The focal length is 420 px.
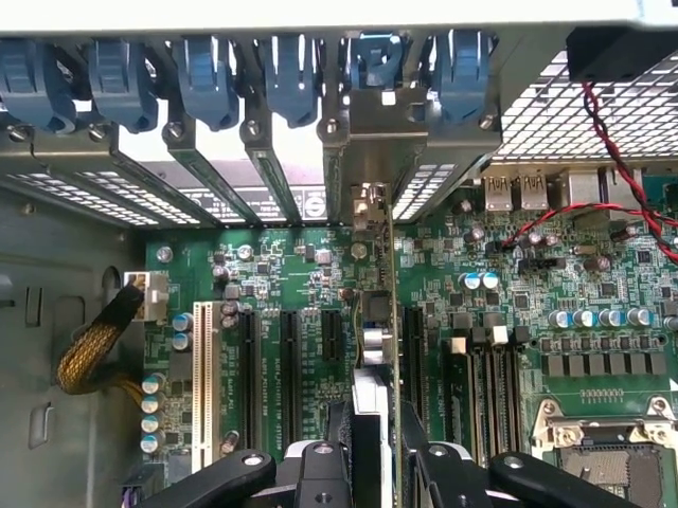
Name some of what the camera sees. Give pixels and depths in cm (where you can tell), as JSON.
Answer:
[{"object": "motherboard", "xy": [287, 266], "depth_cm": 21.6}, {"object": "gpu", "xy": [378, 319]}, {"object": "processor socket", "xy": [604, 450], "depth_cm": 20.5}]

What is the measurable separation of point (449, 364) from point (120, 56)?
0.18 m

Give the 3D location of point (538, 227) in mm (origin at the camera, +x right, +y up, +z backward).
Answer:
(103, 16, -213)

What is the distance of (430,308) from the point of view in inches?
8.42

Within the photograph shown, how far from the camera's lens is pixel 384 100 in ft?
0.35

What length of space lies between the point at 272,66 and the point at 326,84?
0.02 meters

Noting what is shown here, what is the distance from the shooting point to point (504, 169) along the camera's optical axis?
0.637 feet

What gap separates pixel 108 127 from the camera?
0.355 ft

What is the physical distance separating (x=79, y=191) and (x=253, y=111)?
0.08 meters

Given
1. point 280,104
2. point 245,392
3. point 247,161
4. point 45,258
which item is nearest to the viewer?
point 280,104

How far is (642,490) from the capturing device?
0.668 feet

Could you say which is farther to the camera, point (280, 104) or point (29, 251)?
point (29, 251)

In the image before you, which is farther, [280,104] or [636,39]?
[280,104]

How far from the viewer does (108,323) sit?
5.86 inches

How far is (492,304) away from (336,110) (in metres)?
0.15

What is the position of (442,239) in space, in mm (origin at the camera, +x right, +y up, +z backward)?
(54, 10, -218)

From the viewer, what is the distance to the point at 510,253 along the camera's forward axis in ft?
0.71

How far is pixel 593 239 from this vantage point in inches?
8.59
